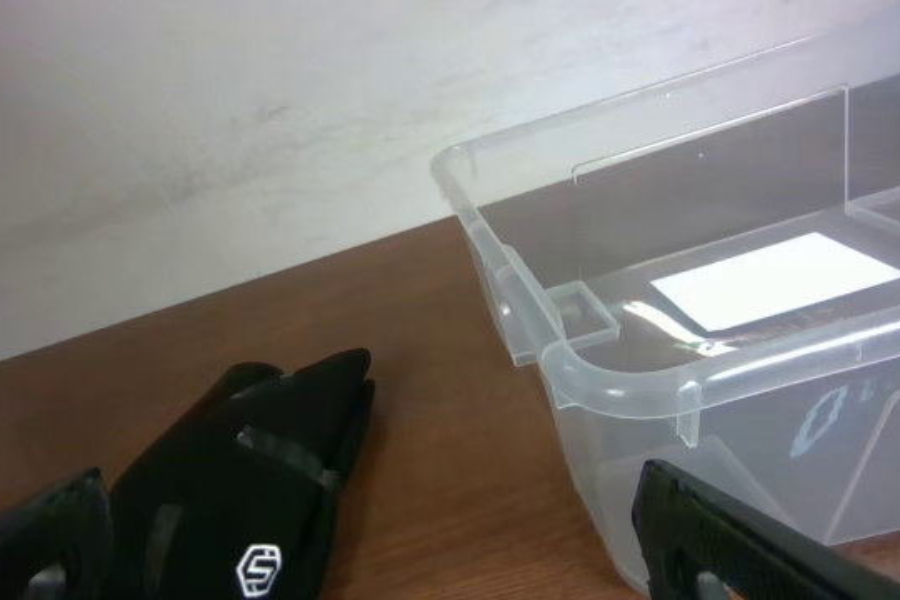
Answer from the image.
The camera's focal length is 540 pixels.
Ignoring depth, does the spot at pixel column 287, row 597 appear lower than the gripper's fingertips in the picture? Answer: Yes.
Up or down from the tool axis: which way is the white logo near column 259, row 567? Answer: Move down.
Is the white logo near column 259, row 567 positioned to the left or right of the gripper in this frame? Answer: Hmm, left.
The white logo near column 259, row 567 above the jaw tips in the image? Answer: No.
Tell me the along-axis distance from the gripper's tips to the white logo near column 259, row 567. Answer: Still 9.7 centimetres.
